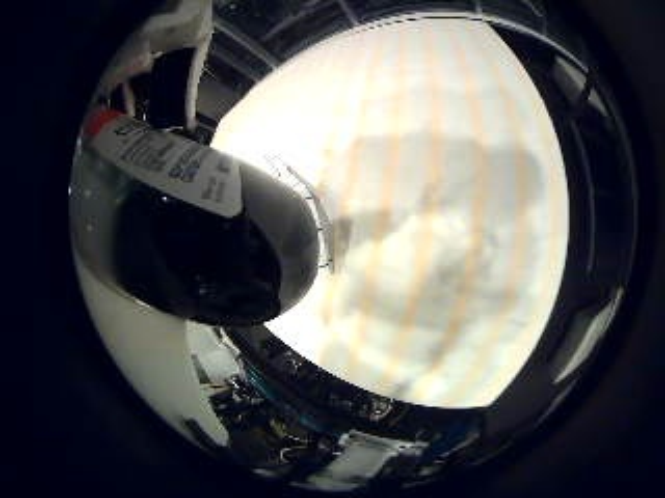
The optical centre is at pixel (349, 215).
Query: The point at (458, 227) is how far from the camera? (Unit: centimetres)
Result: 18.2
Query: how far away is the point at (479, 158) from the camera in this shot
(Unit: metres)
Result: 0.181
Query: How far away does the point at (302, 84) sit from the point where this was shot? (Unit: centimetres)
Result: 42.9
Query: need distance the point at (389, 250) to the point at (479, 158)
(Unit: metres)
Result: 0.185
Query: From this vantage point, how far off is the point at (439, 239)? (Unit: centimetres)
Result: 18.9
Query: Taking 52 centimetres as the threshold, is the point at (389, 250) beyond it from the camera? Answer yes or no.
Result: No
